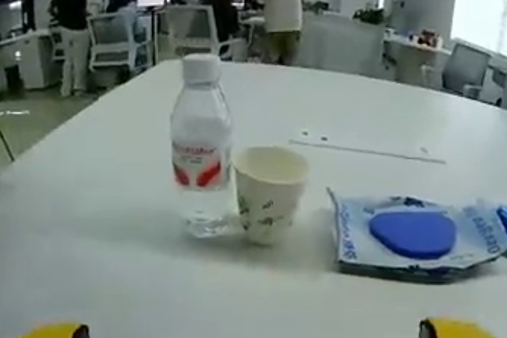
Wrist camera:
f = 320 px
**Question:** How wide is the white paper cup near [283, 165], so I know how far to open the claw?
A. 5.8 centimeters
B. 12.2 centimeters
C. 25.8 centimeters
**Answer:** A

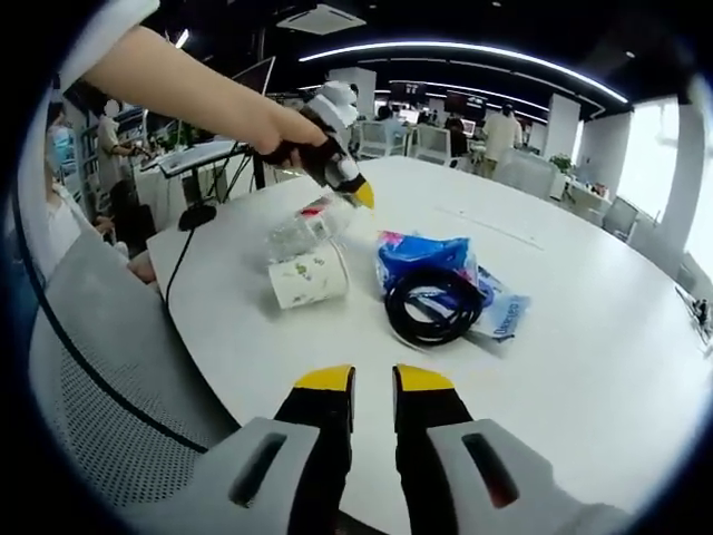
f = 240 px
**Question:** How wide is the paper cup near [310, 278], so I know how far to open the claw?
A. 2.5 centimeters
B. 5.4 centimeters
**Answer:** B

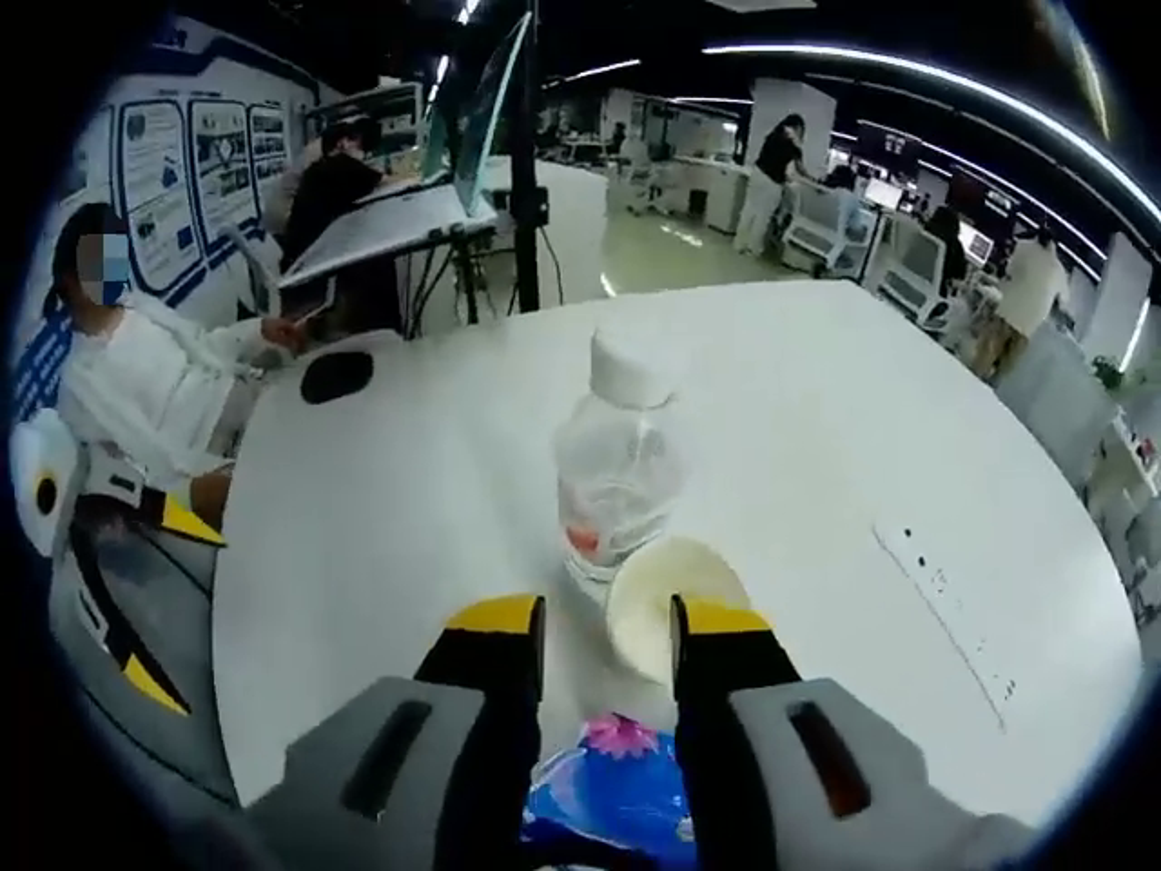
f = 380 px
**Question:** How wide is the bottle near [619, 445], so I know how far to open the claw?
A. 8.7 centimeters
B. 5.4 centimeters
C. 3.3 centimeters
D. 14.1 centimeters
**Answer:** B

